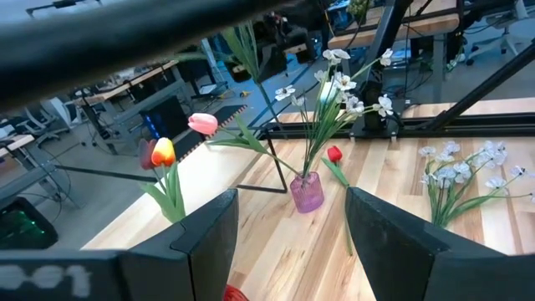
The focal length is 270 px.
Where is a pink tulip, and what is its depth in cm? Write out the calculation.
Position in the image: (203, 121)
Edges: (189, 118), (216, 127)
Size in pixels = √((216 − 189)² + (127 − 118)²) = 28 px
True size ≈ 4.7 cm
Distance = focal length × true size / size in pixels = 270 × 4.7 / 28 = 45.3 cm
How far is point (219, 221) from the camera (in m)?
0.077
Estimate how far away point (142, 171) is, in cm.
292.8
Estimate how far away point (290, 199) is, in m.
0.638
